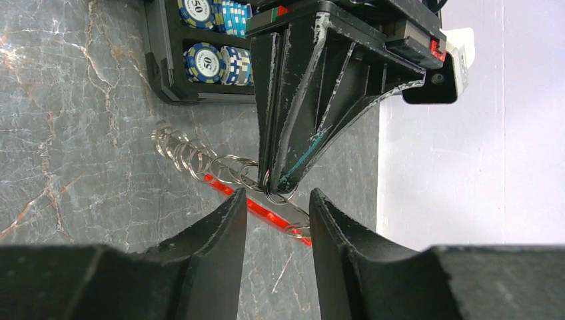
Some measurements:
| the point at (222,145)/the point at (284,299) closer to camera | point at (222,145) |
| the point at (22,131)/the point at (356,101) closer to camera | point at (356,101) |
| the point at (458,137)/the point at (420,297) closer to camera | point at (420,297) |
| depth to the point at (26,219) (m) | 0.23 |
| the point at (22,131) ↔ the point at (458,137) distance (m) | 0.67 |
